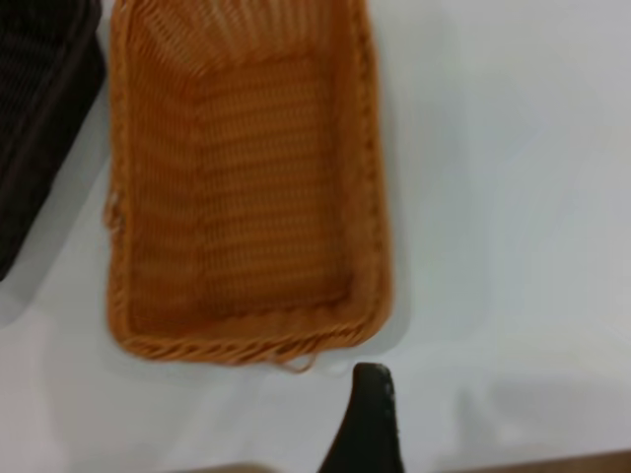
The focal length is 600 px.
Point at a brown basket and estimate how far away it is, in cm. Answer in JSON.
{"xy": [246, 207], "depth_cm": 50.0}
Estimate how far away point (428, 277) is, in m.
0.46
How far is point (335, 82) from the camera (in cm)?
50.6
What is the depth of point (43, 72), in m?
0.60
